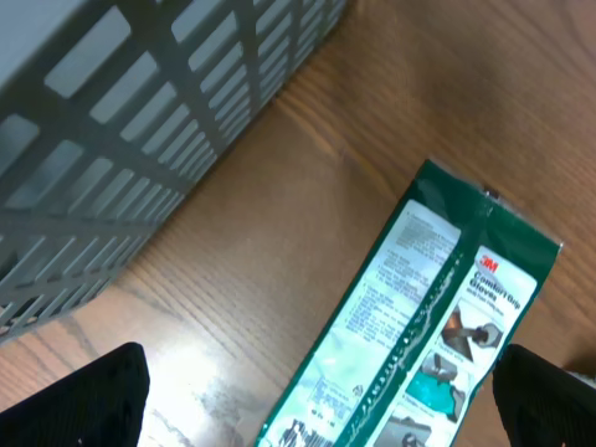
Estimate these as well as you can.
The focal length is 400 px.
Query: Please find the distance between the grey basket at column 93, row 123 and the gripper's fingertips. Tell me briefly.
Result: Measured from the fingertips, the grey basket at column 93, row 123 is 9.8 cm away.
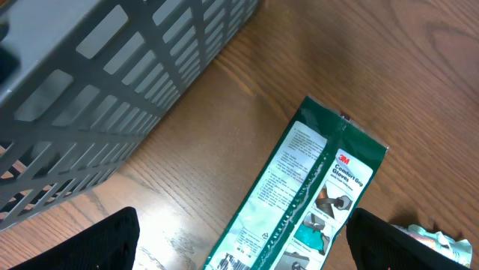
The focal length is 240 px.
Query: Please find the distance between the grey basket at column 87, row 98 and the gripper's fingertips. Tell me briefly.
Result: Measured from the fingertips, the grey basket at column 87, row 98 is 10.0 cm away.
